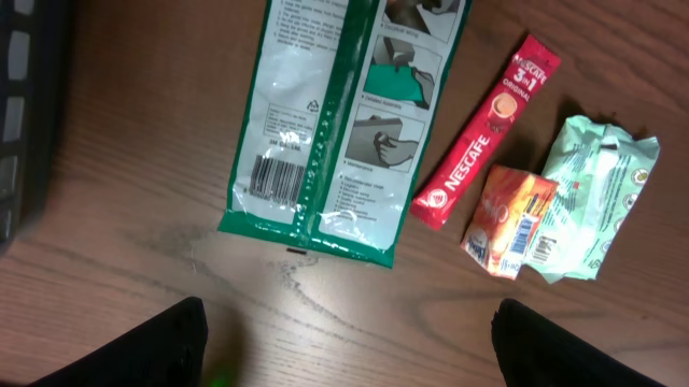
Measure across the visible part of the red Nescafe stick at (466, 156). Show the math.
Actual span ≈ 15.5 cm
Opposite edges: (421, 219), (545, 47)
Span in pixels = √((545 − 421)² + (219 − 47)²) = 212 px
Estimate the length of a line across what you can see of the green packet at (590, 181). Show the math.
Actual span ≈ 12.9 cm
Opposite edges: (546, 278), (616, 127)
Span in pixels = √((616 − 546)² + (278 − 127)²) = 166 px
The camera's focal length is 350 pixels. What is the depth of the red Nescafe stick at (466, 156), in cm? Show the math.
Distance from the camera = focal length × actual span / span in pixels = 350 × 15.5 / 212 = 25.6 cm
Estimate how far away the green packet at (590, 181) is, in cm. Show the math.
Distance from the camera = focal length × actual span / span in pixels = 350 × 12.9 / 166 = 27.2 cm
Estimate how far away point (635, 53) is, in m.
0.26
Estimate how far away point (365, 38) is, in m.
0.23
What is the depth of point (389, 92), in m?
0.24
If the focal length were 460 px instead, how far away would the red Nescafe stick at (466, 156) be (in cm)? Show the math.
Distance from the camera = focal length × actual span / span in pixels = 460 × 15.5 / 212 = 33.6 cm
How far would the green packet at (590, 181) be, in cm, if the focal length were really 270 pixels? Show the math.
Distance from the camera = focal length × actual span / span in pixels = 270 × 12.9 / 166 = 21.0 cm
